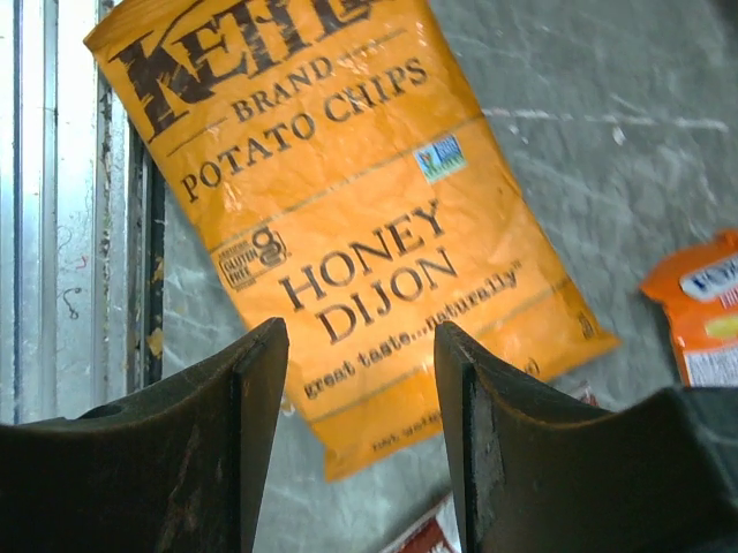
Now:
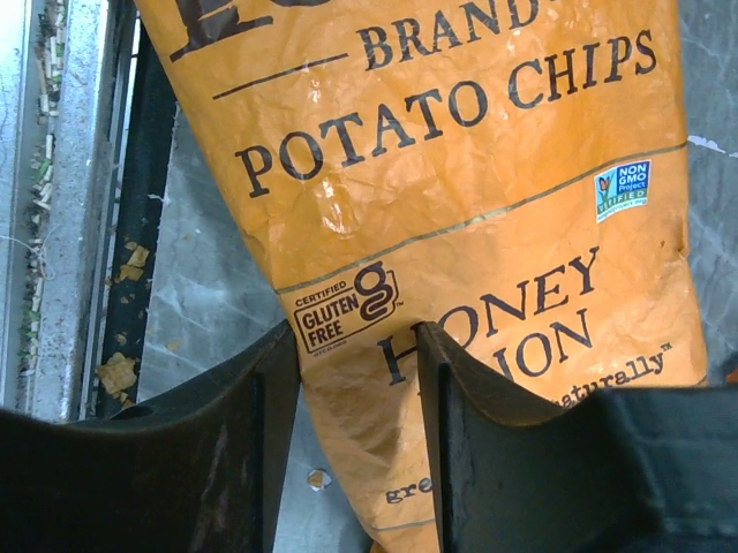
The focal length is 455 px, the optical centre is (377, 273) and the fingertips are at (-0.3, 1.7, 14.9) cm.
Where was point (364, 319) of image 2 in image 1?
[264, 265]
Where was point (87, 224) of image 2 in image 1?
[127, 242]
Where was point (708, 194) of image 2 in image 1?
[555, 149]
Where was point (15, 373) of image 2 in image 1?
[101, 340]
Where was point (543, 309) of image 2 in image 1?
[405, 250]
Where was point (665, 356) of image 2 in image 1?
[517, 273]
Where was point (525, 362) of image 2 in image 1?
[400, 291]
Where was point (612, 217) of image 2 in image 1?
[445, 179]
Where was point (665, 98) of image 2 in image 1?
[445, 93]
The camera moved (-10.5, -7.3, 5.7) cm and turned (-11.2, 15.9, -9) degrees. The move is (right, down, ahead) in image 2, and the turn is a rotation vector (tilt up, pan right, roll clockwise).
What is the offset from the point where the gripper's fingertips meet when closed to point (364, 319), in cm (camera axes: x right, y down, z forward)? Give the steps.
In image 1: (264, 265)
Lens distortion: small
Corrected for the turn = (264, 265) rotated by (11.2, -15.9, 9) degrees = (121, 136)
Parallax in x = 121 - 364 = -243 px
Pixels from centre = 121 - 377 = -256 px
Depth = (focal length · move right - pixels from centre · move ahead) / parallax = (455 · (-10.5) - (-256) · 5.7) / (-243) = (-4777.5 - (-1459.2)) / (-243) = -3318.3 / (-243) = 13.7 cm
Right of the camera = (x - centre x) · depth / focal length = (364 - 377) · 13.7 / 455 = -0.4 cm
Down from the camera = (y - centre y) · depth / focal length = (319 - 273) · 13.7 / 455 = 1.4 cm
From the fingertips = (right, down, depth) - fingertips = (-0.4, 1.4, 13.7) - (-0.3, 1.7, 14.9) = (-0.1, -0.3, -1.2) cm
Between the fingers? maybe
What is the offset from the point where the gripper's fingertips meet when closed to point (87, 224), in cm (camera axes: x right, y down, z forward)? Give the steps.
In image 1: (127, 242)
Lens distortion: small
Corrected for the turn = (127, 242) rotated by (11.2, -15.9, 9) degrees = (-73, 68)
Parallax in x = -73 - 87 = -160 px
Pixels from centre = -73 - 377 = -450 px
Depth = (focal length · move right - pixels from centre · move ahead) / parallax = (455 · (-10.5) - (-450) · 5.7) / (-160) = (-4777.5 - (-2565)) / (-160) = -2212.5 / (-160) = 13.8 cm
Right of the camera = (x - centre x) · depth / focal length = (87 - 377) · 13.8 / 455 = -8.8 cm
Down from the camera = (y - centre y) · depth / focal length = (224 - 273) · 13.8 / 455 = -1.5 cm
From the fingertips = (right, down, depth) - fingertips = (-8.8, -1.5, 13.8) - (-0.3, 1.7, 14.9) = (-8.5, -3.2, -1.1) cm
Between the fingers? no
